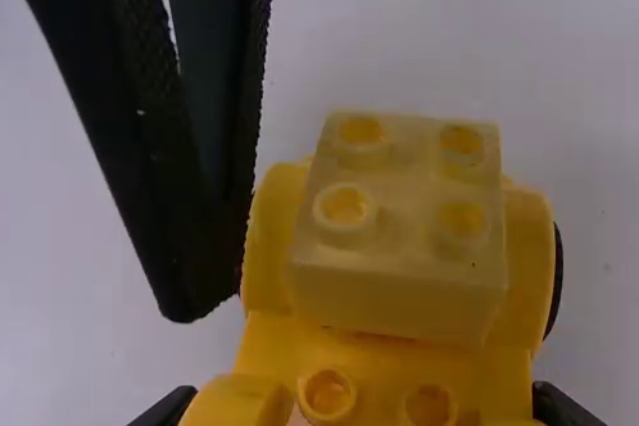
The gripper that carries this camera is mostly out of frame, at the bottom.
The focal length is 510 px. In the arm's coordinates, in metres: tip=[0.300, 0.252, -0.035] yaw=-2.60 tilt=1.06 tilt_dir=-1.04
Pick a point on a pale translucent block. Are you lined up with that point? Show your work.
Pale translucent block: pixel (400, 230)
Where the gripper would land if lowered straight down: (363, 413)
Gap right in the picture ≈ 0.006 m
Gap up in the picture ≈ 0.017 m
Picture right, in the arm's axes = (cos(yaw), sin(yaw)) = (cos(-2.60), sin(-2.60)) = (-0.857, -0.516)
Picture up, in the arm's axes = (-sin(yaw), cos(yaw)) = (0.516, -0.857)
Move = gap right × picture right + gap up × picture up = 0.006 × (-0.857, -0.516) + 0.017 × (0.516, -0.857) = (0.004, -0.018) m
Goal = tip + move = (0.300, 0.252) + (0.004, -0.018) = (0.304, 0.234) m
Length of the move = √(0.004² + (-0.018)²) = 0.018 m
Lined up (within 0.02 m)? 0.018 < 0.02, so yes
